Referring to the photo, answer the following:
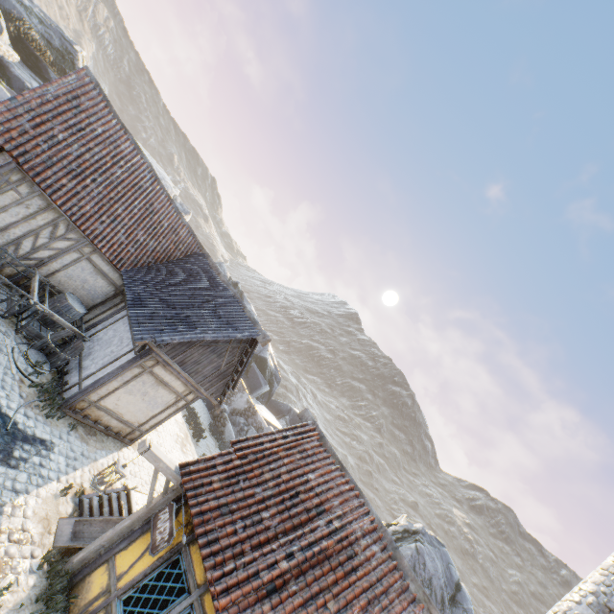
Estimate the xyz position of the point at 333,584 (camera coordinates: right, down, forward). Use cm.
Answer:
(50, 525, 580)

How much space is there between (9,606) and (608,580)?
405 inches

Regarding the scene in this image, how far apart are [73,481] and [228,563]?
511cm

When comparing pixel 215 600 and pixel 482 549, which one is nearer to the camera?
pixel 215 600

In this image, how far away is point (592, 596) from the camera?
536cm

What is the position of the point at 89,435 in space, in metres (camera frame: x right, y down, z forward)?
(-6.63, 3.91, 9.37)

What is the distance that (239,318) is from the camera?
36.9 ft

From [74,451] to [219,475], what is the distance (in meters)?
4.77

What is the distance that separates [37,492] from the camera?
675 cm

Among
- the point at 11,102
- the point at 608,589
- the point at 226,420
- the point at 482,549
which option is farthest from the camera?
the point at 482,549

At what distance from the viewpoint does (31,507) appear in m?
6.41

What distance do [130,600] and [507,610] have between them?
87755 millimetres

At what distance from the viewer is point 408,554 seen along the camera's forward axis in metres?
11.7

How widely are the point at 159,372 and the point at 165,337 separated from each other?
165cm

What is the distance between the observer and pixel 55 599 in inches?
222

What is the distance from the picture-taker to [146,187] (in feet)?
41.3

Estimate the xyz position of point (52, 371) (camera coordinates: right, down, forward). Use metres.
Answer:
(-7.92, 2.01, 9.55)

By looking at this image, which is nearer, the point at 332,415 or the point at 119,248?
the point at 119,248

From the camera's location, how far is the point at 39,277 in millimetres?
10047

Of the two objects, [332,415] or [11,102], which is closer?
[11,102]

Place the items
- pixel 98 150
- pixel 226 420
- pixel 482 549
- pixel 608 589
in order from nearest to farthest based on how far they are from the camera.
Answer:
pixel 608 589 → pixel 98 150 → pixel 226 420 → pixel 482 549

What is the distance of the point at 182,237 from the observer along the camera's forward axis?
570 inches

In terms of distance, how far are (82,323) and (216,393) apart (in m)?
5.30
